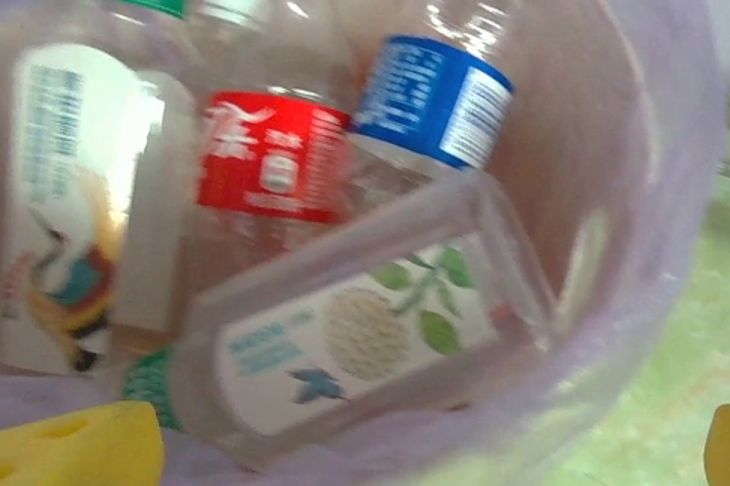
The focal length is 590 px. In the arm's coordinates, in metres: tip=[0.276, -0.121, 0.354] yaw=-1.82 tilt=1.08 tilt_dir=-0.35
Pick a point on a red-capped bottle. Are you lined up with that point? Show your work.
Red-capped bottle: pixel (278, 119)
Going straight down, the gripper lands at: (388, 456)
Gap right in the image ~ -0.045 m
Gap up in the image ~ 0.122 m
Image right, in the arm's axes = (cos(yaw), sin(yaw)) = (cos(-1.82), sin(-1.82)) = (-0.247, -0.969)
Image up, in the arm's axes = (-sin(yaw), cos(yaw)) = (0.969, -0.247)
Move = gap right * image right + gap up * image up = -0.045 * (-0.247, -0.969) + 0.122 * (0.969, -0.247) = (0.129, 0.013) m
Target = tip + move = (0.276, -0.121) + (0.129, 0.013) = (0.405, -0.108) m
Length of the move = sqrt(0.129**2 + 0.013**2) = 0.130 m
Lined up (within 0.02 m)? 0.130 >= 0.02, so no
